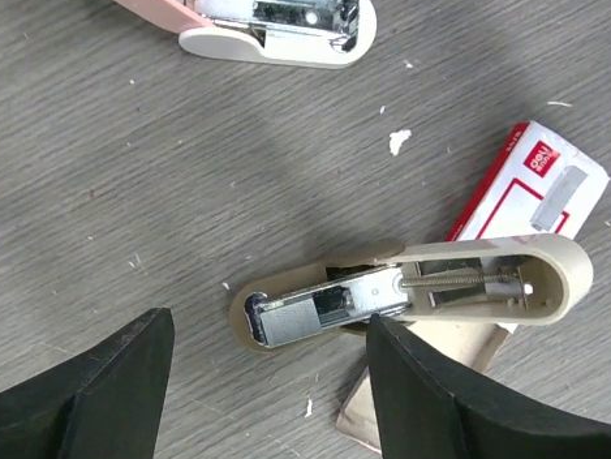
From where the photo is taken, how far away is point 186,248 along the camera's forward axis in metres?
0.183

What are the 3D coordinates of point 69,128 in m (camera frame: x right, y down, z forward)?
(-0.081, -0.035, 0.174)

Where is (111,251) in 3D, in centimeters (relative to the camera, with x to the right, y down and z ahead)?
(-6.9, 0.8, 17.8)

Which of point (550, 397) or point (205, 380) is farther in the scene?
point (550, 397)

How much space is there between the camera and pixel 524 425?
7.1 centimetres

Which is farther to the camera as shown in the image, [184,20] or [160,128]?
[160,128]

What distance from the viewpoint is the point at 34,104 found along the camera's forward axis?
0.564 feet

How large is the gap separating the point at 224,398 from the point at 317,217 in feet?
0.250

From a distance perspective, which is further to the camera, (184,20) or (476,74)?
(476,74)

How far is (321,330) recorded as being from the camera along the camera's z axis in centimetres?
17.5

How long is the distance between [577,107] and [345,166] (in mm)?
94

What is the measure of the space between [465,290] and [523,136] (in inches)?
2.66

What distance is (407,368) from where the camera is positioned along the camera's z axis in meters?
0.105

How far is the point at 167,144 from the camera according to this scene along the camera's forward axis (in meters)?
0.180

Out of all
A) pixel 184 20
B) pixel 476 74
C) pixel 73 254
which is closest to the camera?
pixel 184 20

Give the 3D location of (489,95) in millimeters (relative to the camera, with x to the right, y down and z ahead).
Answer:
(68, -50, 198)

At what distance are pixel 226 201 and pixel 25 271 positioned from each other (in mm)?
75

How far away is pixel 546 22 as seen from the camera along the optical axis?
0.658 ft

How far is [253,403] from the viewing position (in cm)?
19.0

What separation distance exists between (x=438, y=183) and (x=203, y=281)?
95 millimetres

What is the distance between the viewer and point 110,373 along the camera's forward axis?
9.2 cm

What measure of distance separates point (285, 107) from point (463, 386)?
12.4 centimetres

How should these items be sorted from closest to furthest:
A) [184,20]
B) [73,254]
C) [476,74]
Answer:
1. [184,20]
2. [73,254]
3. [476,74]
